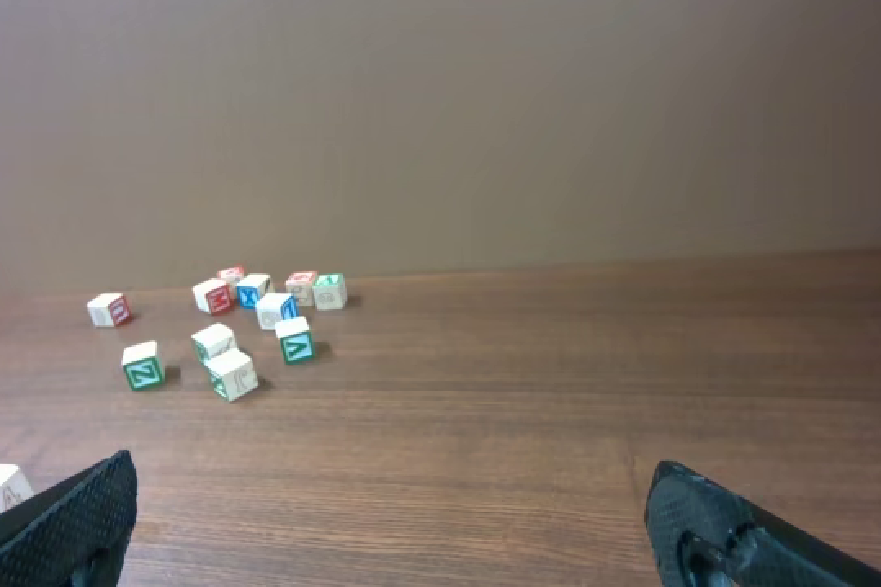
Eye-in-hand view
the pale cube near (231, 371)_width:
4 cm
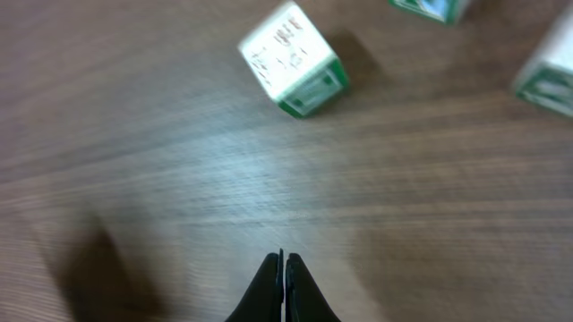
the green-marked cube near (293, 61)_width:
3 cm
